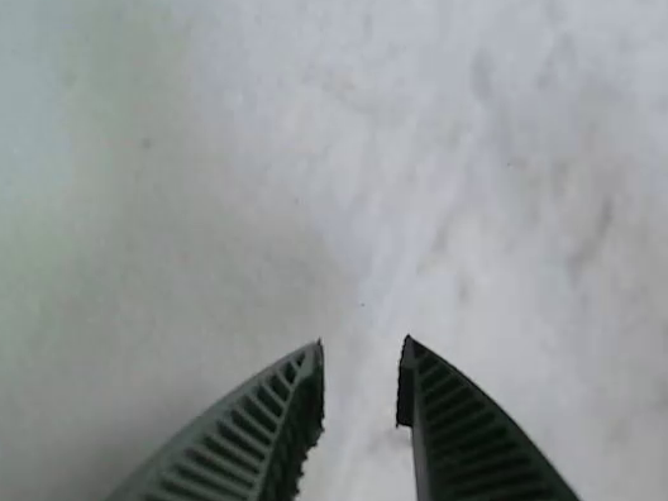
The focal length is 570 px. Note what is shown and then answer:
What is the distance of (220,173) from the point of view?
7.27 inches

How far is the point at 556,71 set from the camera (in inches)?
6.63

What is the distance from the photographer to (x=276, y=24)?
0.187m

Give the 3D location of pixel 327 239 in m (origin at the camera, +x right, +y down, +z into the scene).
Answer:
(-0.002, -0.003, 0.176)

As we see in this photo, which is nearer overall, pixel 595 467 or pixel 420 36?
pixel 595 467

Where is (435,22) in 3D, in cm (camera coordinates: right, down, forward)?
(3.2, -7.1, 17.7)

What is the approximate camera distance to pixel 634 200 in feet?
0.526

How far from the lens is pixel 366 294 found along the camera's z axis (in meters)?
0.172

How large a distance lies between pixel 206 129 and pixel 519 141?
0.098 m

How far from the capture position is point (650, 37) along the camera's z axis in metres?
0.164

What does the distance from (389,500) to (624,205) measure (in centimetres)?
10.8

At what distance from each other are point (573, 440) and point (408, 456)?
46mm

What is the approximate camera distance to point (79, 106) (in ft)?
0.644

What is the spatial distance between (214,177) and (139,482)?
0.380 ft

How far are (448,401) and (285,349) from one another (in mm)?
77

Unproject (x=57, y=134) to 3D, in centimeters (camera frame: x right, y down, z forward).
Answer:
(-9.3, -3.9, 19.7)

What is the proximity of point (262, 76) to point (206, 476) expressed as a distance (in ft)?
0.439

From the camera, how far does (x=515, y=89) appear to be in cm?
17.0

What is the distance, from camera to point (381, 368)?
169mm

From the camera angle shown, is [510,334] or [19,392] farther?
[19,392]
